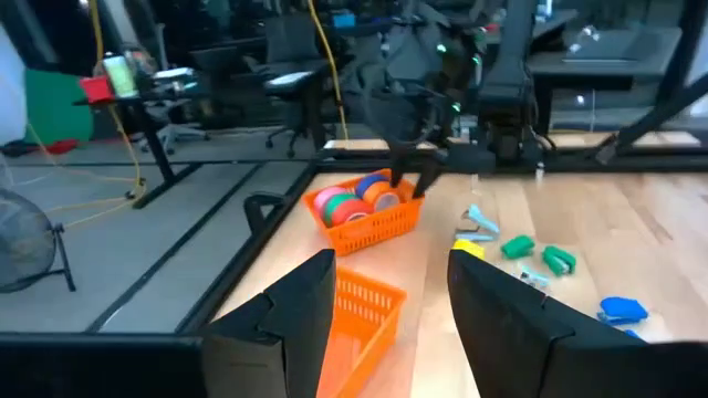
Say the depth of the orange basket @ (367,300). Measure in inches. Leave out the unit.
Answer:
15
